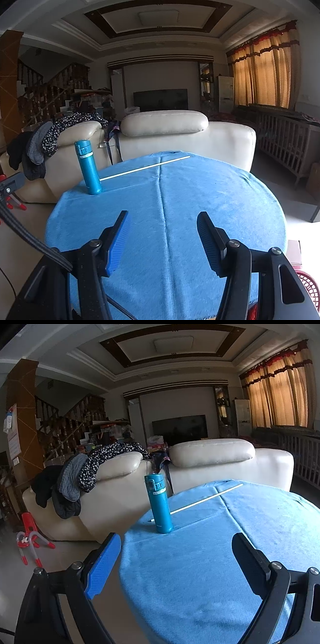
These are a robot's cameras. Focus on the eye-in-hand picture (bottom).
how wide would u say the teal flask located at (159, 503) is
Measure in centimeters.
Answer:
5.9 centimeters
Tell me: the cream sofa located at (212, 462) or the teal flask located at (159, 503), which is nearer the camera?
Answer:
The teal flask
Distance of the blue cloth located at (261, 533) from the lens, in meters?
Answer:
0.453 meters
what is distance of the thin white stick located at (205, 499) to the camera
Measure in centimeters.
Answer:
73.7 centimeters
